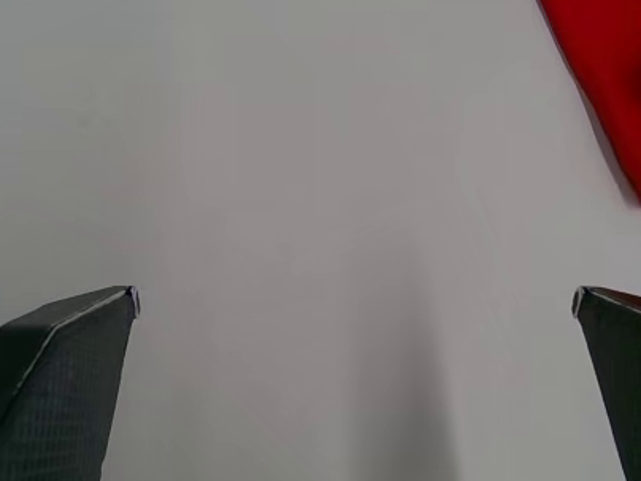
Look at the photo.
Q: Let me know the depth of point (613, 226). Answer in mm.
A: 186 mm
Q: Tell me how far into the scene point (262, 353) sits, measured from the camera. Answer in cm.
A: 13.0 cm
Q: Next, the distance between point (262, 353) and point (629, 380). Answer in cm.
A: 7.2 cm
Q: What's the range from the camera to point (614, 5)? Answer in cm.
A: 24.6 cm
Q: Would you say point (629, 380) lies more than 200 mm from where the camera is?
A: No
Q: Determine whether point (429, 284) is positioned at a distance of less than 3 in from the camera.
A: No
